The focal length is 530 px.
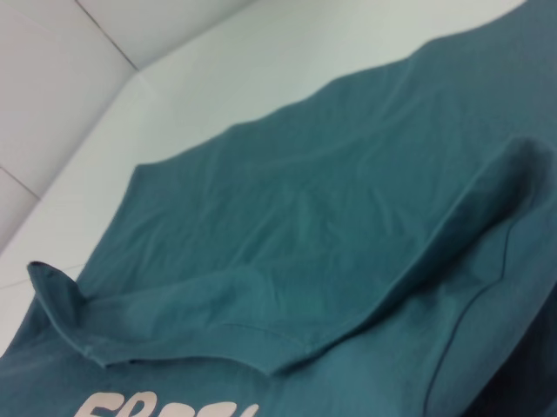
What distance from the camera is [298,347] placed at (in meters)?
0.32

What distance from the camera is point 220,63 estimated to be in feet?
2.84

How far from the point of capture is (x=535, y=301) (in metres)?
0.25

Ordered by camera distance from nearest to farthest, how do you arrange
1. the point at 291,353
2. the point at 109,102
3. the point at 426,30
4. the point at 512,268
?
the point at 512,268 → the point at 291,353 → the point at 426,30 → the point at 109,102

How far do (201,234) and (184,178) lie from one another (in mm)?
134

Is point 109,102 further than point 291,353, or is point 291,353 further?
point 109,102

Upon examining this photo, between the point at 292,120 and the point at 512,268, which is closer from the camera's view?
the point at 512,268

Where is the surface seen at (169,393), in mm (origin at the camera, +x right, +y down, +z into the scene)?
(-80, 128, 371)

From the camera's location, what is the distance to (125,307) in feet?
1.60

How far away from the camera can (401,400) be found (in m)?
0.26

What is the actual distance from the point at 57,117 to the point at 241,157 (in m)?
0.62

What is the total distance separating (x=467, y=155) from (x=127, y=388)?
0.990 feet

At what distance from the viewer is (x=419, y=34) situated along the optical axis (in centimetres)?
53.3

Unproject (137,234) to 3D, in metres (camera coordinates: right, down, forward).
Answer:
(-0.161, 0.027, 0.586)

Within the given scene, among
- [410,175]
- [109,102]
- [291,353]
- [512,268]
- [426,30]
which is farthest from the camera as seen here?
[109,102]

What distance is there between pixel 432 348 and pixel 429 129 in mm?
200

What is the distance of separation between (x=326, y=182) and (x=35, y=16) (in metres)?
0.85

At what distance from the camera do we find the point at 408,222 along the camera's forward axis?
0.35m

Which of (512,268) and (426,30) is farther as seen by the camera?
(426,30)

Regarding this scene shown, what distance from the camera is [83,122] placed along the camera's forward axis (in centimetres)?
108.0

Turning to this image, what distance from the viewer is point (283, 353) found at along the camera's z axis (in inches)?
12.98

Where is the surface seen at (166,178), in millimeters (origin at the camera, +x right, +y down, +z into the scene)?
(-143, -40, 648)

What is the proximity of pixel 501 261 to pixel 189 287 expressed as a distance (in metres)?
0.26
